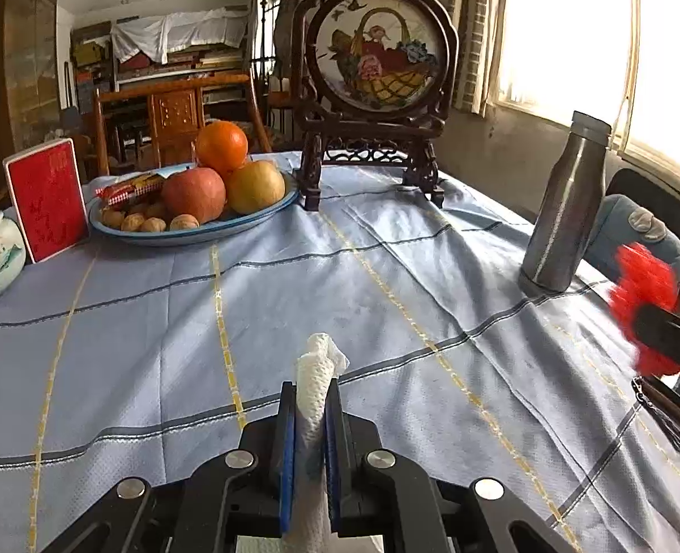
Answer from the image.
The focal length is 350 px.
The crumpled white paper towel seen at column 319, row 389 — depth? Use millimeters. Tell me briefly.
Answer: It's roughly 110 millimetres from the lens.
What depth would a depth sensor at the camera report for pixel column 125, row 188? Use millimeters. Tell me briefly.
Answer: Around 387 millimetres.
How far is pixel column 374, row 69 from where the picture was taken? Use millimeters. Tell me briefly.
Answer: Maybe 450 millimetres.
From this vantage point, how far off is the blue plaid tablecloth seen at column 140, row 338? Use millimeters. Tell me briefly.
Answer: It's 247 millimetres away.
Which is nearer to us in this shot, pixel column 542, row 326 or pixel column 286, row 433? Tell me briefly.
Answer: It's pixel column 286, row 433.
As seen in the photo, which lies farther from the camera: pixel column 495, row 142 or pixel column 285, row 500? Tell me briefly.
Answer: Pixel column 495, row 142 is the farther one.
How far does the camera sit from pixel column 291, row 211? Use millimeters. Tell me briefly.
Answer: It's 466 millimetres away.
